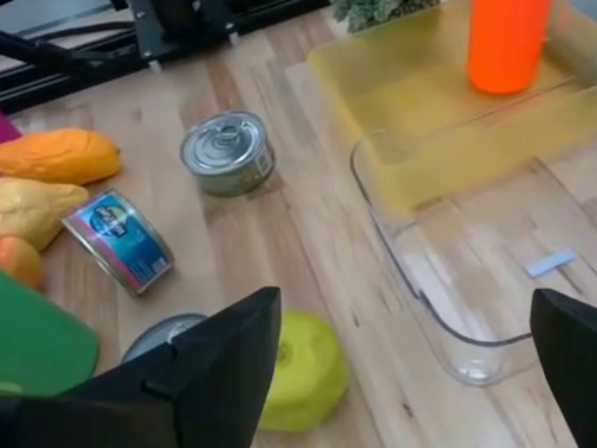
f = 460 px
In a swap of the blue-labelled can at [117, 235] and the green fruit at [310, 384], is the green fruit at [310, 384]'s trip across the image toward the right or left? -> left
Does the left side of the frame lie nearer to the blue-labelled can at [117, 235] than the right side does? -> yes
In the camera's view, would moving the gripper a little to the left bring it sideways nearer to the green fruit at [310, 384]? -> yes
